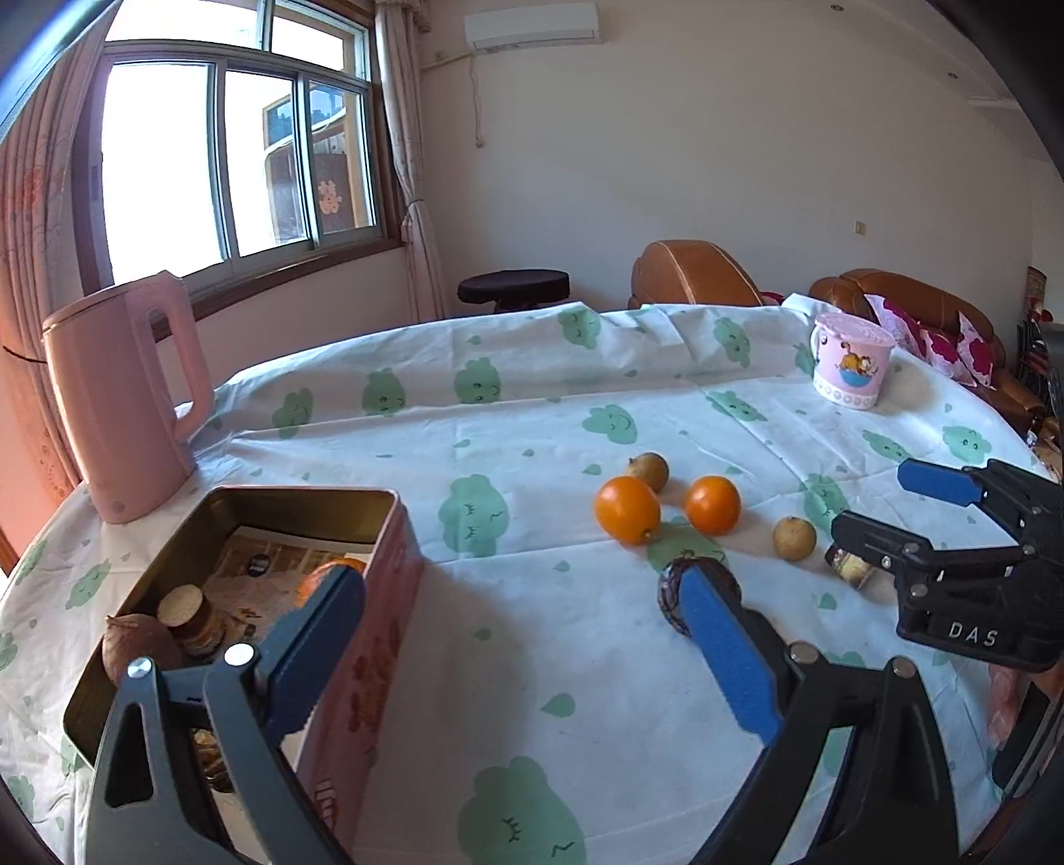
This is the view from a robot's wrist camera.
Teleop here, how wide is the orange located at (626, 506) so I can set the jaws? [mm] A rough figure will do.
approx. 37 millimeters
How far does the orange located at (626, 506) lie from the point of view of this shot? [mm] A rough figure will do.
approx. 208 millimeters
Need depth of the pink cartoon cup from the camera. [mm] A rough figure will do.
approx. 302 millimeters
